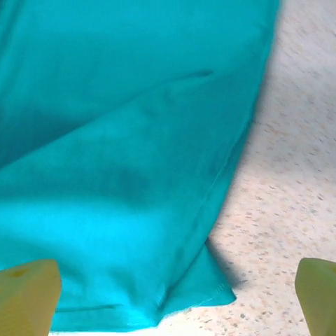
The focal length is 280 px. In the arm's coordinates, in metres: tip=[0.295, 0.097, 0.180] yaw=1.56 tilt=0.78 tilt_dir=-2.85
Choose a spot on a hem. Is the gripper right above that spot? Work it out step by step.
Hem: pixel (218, 299)
Where the gripper would land: (229, 257)
Offset right in the picture ~ -0.011 m
Offset up in the picture ~ -0.035 m
Picture right, in the arm's axes = (cos(yaw), sin(yaw)) = (cos(1.56), sin(1.56)) = (0.011, 1.000)
Picture up, in the arm's axes = (-sin(yaw), cos(yaw)) = (-1.000, 0.011)
Move = offset right * picture right + offset up * picture up = -0.011 * (0.011, 1.000) + (-0.035) * (-1.000, 0.011) = (0.035, -0.011) m
Target = tip + move = (0.295, 0.097) + (0.035, -0.011) = (0.330, 0.086) m
Distance to move = sqrt(0.035**2 + (-0.011)**2) = 0.037 m
Lined up (within 0.02 m)? 0.037 >= 0.02, so no
